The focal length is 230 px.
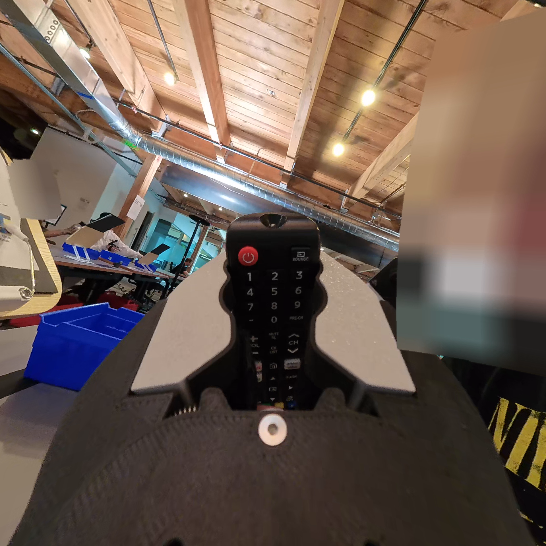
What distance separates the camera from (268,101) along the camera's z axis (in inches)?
119.56

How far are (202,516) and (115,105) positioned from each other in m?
4.772

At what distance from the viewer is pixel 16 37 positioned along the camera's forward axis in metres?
3.317

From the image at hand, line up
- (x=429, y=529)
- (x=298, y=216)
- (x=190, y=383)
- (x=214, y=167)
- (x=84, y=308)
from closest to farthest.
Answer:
(x=429, y=529), (x=190, y=383), (x=298, y=216), (x=84, y=308), (x=214, y=167)

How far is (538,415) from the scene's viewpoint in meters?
0.243

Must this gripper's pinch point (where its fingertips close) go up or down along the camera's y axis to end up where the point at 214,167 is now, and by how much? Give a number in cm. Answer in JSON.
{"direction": "up", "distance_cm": 178.6}

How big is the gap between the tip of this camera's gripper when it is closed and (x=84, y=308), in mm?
521

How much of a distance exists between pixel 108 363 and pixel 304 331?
0.084 m

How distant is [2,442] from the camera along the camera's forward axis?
10.11 inches

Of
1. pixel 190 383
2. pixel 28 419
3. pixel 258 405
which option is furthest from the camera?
pixel 28 419

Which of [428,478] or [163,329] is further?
[163,329]

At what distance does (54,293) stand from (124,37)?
13.999 feet

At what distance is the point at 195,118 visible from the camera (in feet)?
12.940

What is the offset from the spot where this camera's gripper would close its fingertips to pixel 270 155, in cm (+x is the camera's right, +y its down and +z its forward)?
(-4.5, -212.3, 402.3)

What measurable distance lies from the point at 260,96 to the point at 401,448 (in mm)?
3806

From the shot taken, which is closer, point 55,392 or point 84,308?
point 55,392

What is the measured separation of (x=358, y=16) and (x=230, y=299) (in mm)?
2895

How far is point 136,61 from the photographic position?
317.1cm

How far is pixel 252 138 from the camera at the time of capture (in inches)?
153.07

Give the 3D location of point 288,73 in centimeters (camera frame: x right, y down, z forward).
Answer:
(17.4, -224.2, 257.9)

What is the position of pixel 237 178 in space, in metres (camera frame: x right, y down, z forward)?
(-0.605, -1.634, 3.948)

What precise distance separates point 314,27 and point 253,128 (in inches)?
68.44

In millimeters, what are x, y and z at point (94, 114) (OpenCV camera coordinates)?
(-3262, -2904, 4188)

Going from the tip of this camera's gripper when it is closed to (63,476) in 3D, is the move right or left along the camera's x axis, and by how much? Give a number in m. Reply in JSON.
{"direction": "left", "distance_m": 0.043}

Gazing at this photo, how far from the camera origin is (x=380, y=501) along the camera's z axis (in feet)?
0.131

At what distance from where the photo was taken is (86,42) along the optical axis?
3.218m

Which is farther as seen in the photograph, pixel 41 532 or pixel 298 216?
pixel 298 216
